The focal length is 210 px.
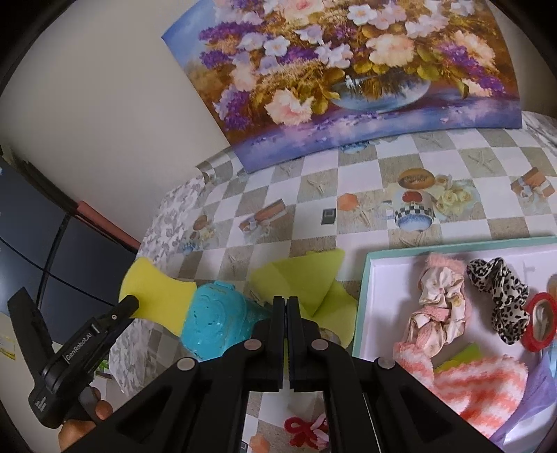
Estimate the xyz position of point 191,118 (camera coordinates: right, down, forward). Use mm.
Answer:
(-238, -331, 452)

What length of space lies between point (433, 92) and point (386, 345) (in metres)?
0.36

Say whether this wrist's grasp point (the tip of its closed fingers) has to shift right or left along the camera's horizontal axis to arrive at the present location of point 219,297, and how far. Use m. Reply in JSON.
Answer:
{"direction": "left", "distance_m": 0.062}

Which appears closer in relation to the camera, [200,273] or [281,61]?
[281,61]

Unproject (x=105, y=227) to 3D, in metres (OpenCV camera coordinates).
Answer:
(-1.275, -0.128, 1.148)

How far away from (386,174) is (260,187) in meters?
0.23

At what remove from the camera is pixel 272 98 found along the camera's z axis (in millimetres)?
306

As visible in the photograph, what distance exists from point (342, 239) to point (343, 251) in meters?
0.02

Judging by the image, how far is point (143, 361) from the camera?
359 millimetres

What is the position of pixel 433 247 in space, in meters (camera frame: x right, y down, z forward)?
(0.142, 0.002, 0.164)

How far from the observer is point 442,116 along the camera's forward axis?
0.725 ft

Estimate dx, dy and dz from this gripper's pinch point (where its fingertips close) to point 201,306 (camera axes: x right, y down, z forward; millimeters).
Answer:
(-86, 27, 78)

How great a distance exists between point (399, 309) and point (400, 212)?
11.8 centimetres

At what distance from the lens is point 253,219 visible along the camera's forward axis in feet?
1.20

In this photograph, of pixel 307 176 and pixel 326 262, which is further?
pixel 307 176

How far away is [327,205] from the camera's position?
29.5 cm

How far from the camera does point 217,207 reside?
0.46 m

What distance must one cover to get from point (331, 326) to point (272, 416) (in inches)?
5.29

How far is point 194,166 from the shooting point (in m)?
0.61

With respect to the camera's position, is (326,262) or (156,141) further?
(156,141)

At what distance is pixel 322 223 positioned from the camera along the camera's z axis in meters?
0.29

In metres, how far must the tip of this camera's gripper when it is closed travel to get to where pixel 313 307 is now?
0.10

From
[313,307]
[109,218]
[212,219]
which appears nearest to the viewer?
[313,307]

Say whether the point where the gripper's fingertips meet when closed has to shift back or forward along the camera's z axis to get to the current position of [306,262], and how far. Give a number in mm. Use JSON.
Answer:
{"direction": "forward", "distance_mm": 119}

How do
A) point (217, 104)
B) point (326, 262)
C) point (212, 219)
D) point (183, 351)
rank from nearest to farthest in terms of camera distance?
1. point (326, 262)
2. point (183, 351)
3. point (217, 104)
4. point (212, 219)

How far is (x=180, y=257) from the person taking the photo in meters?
0.45

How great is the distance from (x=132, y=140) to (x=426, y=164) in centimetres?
79.5
